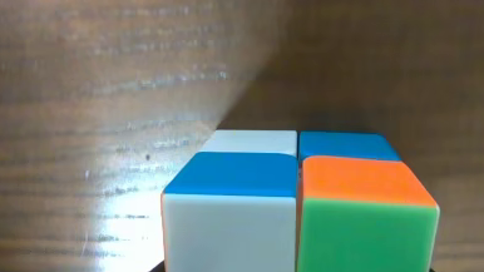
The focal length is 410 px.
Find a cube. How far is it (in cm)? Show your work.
Position in the image: (369, 207)
Endpoints: (301, 234), (433, 243)
Apparent size = √((433 − 301)² + (243 − 234)²) = 132 px
True size ≈ 2.4 cm
Distance = focal length × true size / apparent size = 410 × 2.4 / 132 = 7.5 cm
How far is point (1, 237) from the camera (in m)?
0.133
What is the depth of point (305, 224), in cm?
7.3
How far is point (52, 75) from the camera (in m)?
0.118
